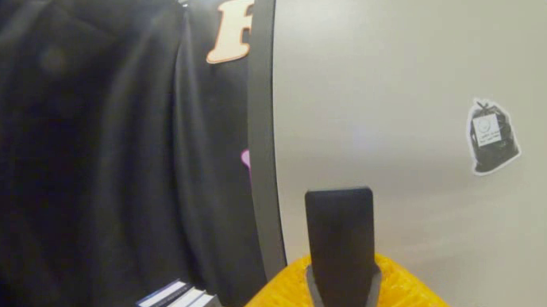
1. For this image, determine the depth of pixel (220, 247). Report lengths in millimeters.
759 mm
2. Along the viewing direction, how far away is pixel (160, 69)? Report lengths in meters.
0.785 m
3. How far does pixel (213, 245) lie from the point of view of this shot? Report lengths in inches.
30.1 in
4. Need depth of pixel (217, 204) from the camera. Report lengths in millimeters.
768 mm
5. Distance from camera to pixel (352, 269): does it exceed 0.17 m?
No
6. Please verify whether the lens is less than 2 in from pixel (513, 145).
No
